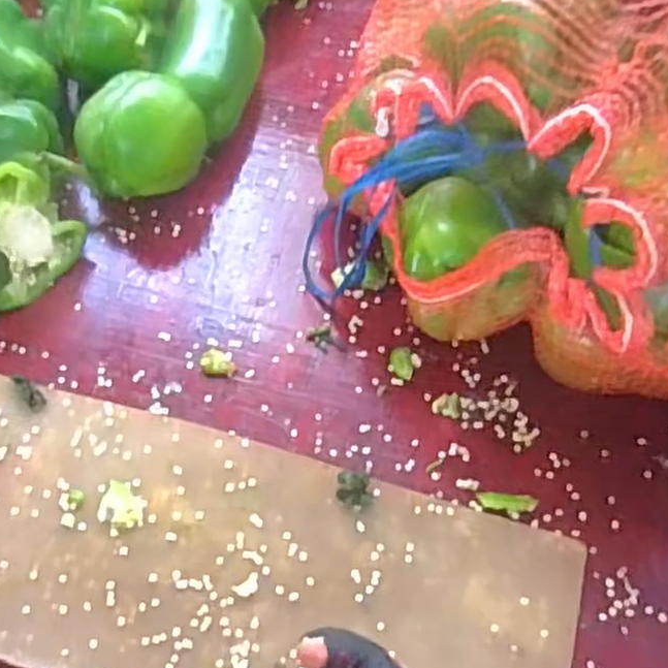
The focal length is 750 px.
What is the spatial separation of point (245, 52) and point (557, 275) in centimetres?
32.1

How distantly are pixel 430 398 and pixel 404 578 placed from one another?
5.09 inches

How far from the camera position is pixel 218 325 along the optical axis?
1.777ft

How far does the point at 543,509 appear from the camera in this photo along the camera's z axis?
489 mm

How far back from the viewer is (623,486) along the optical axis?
499mm

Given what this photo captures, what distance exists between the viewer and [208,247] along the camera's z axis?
579mm

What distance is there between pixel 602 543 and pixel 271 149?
0.39 metres

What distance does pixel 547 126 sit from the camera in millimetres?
415

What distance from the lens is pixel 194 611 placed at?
426 mm

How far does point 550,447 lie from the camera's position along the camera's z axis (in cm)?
51.1

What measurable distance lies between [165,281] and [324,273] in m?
0.12

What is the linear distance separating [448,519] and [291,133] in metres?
0.35

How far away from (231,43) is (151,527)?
1.217 ft

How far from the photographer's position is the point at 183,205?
59.9 cm

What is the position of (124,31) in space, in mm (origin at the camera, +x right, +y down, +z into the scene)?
(-165, -228, 595)

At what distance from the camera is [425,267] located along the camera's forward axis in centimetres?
49.6

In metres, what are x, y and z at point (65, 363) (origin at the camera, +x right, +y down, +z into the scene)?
(-0.192, 0.023, 0.513)

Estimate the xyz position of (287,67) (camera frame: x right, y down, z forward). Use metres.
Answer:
(-0.047, -0.226, 0.689)
